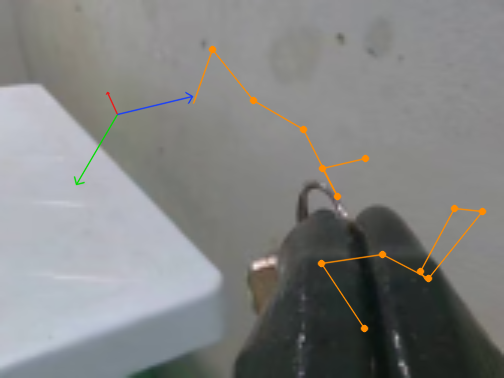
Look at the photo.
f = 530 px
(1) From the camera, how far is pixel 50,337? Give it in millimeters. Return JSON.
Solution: {"estimate_mm": 314}
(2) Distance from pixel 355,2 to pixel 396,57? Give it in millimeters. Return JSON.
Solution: {"estimate_mm": 53}
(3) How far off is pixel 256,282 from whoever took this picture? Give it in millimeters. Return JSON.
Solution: {"estimate_mm": 120}
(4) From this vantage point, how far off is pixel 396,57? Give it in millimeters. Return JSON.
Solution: {"estimate_mm": 330}
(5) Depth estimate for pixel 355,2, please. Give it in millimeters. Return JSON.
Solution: {"estimate_mm": 355}
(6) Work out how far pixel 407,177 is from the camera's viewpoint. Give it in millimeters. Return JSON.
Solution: {"estimate_mm": 345}
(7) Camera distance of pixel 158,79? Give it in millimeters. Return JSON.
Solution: {"estimate_mm": 759}
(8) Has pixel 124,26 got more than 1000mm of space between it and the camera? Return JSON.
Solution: {"estimate": false}
